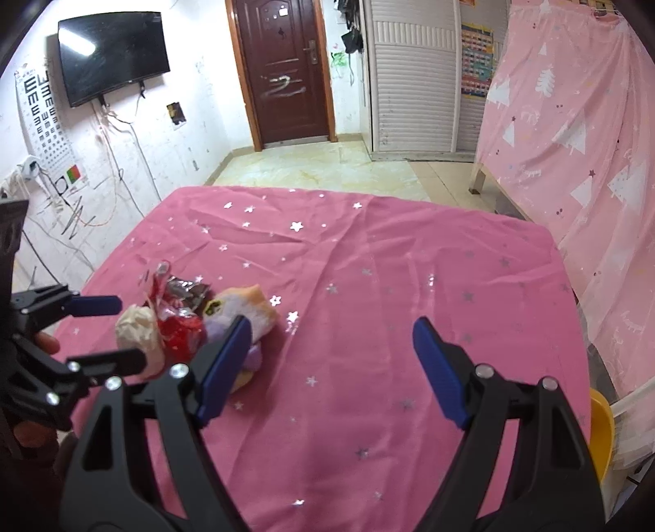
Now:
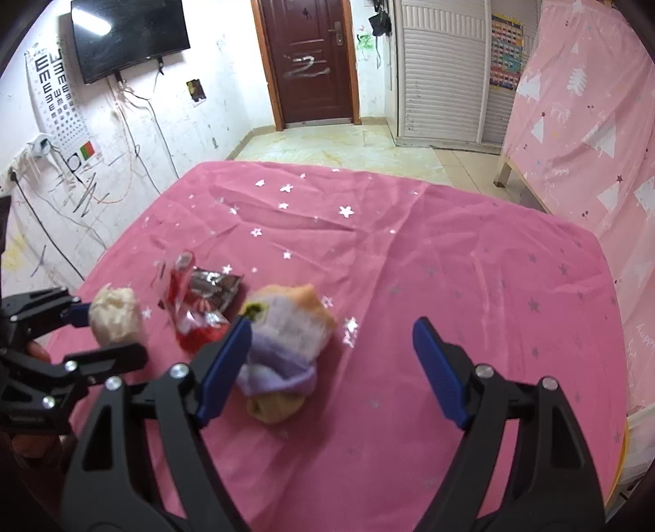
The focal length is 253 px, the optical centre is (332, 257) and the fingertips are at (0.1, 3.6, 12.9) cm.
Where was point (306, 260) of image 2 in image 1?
[262, 268]
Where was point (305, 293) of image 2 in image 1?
[253, 291]
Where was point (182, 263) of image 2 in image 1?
[161, 271]
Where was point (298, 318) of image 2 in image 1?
[246, 309]
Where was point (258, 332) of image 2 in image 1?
[216, 321]
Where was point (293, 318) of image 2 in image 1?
[243, 309]
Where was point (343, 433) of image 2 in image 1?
[285, 405]
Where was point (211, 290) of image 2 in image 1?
[184, 295]
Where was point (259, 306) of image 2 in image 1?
[218, 303]
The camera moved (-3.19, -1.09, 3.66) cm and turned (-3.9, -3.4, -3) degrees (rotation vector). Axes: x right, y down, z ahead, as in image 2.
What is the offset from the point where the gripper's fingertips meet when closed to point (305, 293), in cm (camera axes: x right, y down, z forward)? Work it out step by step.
Same point in image 1: (253, 291)
Lens distortion: too large to triangulate
Depth by eye ≈ 14.3 cm
Right of the camera = (x - centre x) · depth / focal length = (305 - 332) · 14.3 / 253 = -1.5 cm
Down from the camera = (y - centre y) · depth / focal length = (293 - 257) · 14.3 / 253 = 2.0 cm
From the fingertips = (right, down, depth) - fingertips = (-1.5, 2.0, 14.3) - (0.1, 3.6, 12.9) = (-1.6, -1.6, 1.4) cm
Would closing now pinch that exact spot? no
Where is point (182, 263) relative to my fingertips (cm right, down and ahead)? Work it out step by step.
Same point in image 1: (161, 271)
Lens distortion: significant, but it mostly cancels in the depth
With the camera's turn undone = (161, 271) rotated by (3.9, 3.4, 3) degrees = (182, 245)
Disparity in y = 245 - 263 = -18 px
Pixels from centre = 245 - 257 = -12 px
Depth = (focal length · move down - pixels from centre · move ahead) / disparity = (253 · (-1.09) - (-12) · 3.66) / (-18) = (-275.77 - (-43.92)) / (-18) = -231.85 / (-18) = 12.9 cm
Right of the camera ≈ -8.7 cm
Down from the camera ≈ 0.3 cm
From the fingertips = (right, down, depth) - fingertips = (-8.7, 0.3, 12.9) - (0.1, 3.6, 12.9) = (-8.8, -3.3, 0.0) cm
Would closing now pinch that exact spot? no
